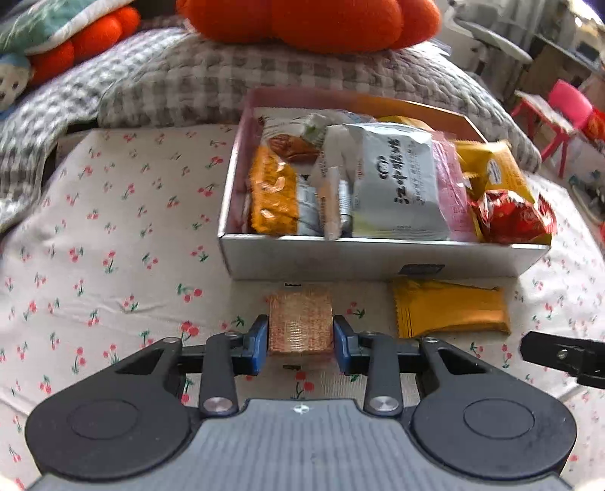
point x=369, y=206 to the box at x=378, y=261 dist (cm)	3.3
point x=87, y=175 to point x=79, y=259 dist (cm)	10.9
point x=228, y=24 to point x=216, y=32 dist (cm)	2.2
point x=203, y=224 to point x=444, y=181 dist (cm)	17.2
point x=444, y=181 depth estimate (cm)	16.0
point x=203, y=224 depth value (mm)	202
